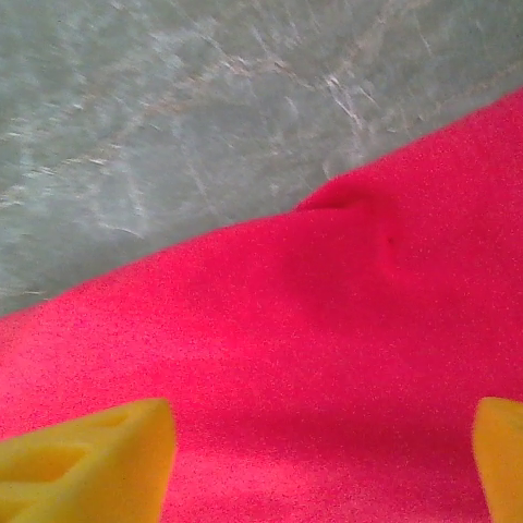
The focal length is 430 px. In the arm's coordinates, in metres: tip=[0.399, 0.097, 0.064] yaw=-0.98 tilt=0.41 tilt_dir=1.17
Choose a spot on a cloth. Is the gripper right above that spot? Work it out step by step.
Cloth: at (324, 342)
Where the gripper would land: (347, 371)
Error right in the picture ≈ -0.007 m
Error up in the picture ≈ 0.007 m
Picture right, in the arm's axes = (cos(yaw), sin(yaw)) = (cos(-0.98), sin(-0.98)) = (0.557, -0.830)
Picture up, in the arm's axes = (-sin(yaw), cos(yaw)) = (0.830, 0.557)
Move = error right · picture right + error up · picture up = -0.007 · (0.557, -0.830) + 0.007 · (0.830, 0.557) = (0.002, 0.010) m
Goal = tip + move = (0.399, 0.097) + (0.002, 0.010) = (0.401, 0.107) m
Length of the move = √(0.002² + 0.010²) = 0.010 m
Lined up (within 0.02 m)? 0.010 < 0.02, so yes
